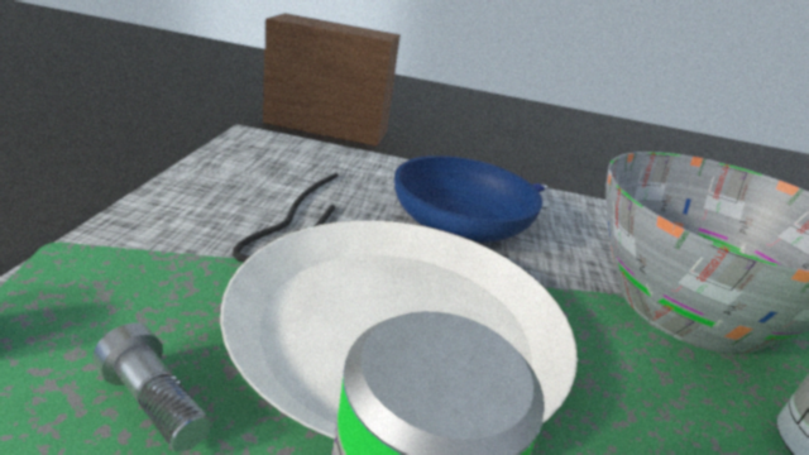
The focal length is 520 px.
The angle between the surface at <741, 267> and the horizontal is 79 degrees.
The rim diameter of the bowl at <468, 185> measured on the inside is 12.9 centimeters.
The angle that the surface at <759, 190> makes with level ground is 77 degrees.
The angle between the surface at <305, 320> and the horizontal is 0 degrees.
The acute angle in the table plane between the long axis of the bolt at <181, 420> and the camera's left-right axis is 43 degrees.
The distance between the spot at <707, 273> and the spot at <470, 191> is 25.3 centimeters.
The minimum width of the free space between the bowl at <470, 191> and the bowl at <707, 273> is 5.6 centimeters.
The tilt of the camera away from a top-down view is 61 degrees.
